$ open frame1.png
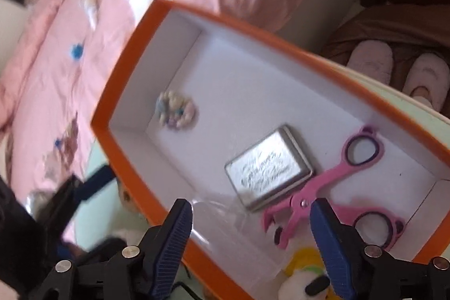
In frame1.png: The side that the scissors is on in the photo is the right.
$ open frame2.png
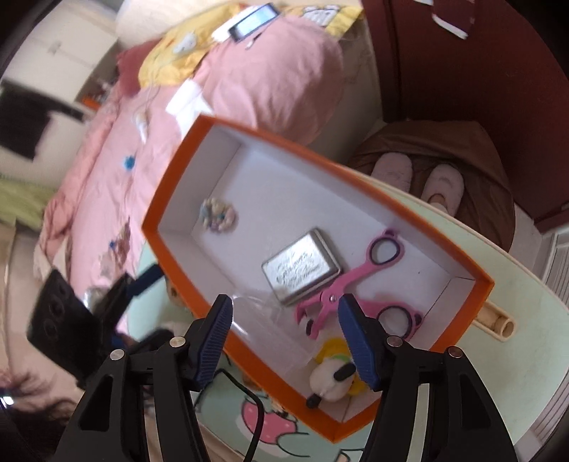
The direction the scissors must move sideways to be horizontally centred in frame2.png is left.
